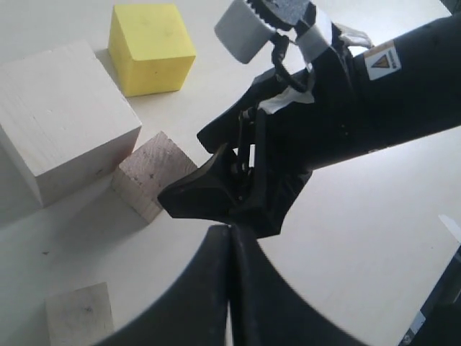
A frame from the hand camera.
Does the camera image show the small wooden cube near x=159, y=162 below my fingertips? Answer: No.
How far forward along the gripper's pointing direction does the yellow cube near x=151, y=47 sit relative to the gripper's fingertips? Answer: 8.9 inches.
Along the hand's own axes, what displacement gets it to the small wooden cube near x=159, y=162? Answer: Left by 2.3 inches; down by 1.3 inches; forward by 6.5 inches.
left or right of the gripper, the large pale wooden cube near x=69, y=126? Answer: Left.
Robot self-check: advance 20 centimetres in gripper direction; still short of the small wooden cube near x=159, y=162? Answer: No.
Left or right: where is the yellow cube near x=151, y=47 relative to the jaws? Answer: Left.
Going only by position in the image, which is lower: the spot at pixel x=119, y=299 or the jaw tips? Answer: The spot at pixel x=119, y=299.
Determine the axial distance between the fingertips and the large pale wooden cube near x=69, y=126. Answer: 5.1 inches.
